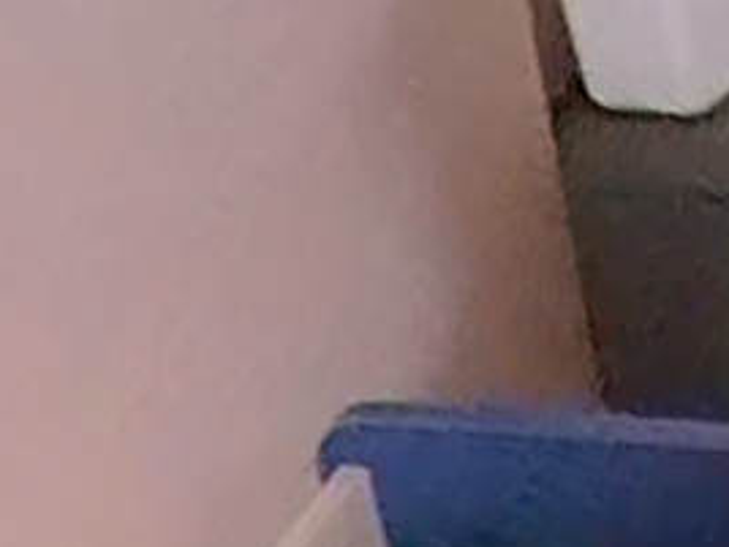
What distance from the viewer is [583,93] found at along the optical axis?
1.183 meters

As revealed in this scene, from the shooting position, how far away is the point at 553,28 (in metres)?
1.156

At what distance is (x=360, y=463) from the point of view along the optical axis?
2.635 ft

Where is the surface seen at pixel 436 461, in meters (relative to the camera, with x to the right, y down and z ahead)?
(0.031, 0.079, 0.783)

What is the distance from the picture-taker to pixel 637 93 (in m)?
1.175

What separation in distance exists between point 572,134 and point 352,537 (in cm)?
47.3

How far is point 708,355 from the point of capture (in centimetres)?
126.0

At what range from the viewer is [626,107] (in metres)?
1.183

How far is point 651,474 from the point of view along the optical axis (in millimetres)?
733

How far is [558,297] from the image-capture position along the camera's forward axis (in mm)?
1273

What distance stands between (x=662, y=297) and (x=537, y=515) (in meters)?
0.495

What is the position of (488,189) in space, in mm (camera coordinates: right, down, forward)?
(84, -57, 1261)

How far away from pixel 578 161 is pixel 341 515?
1.550 ft

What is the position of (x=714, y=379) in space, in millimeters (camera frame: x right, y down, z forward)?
(243, 75, 1272)

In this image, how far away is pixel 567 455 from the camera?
75.1cm
